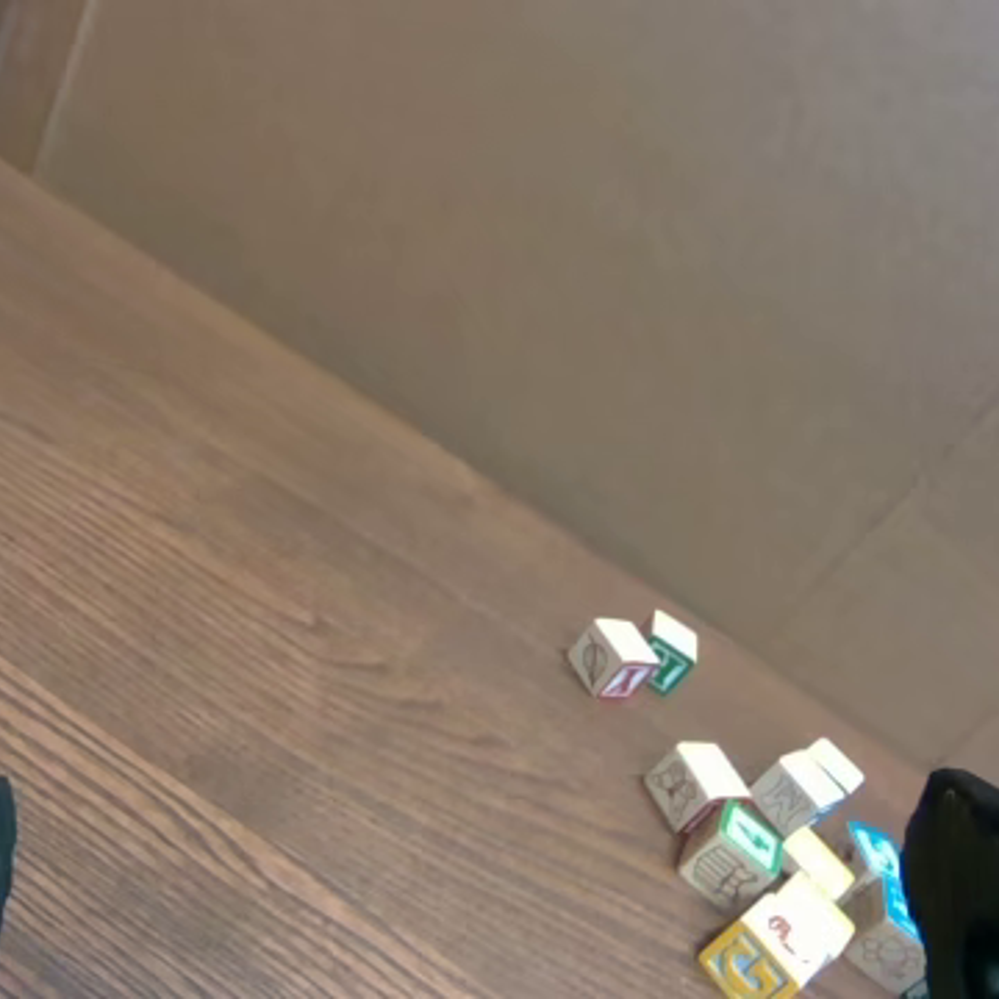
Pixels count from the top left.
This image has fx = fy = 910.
How big is the gap between the gripper tips and the white picture cube at 695,778, in cm? Tell me briefly.
It measures 35.3 centimeters.
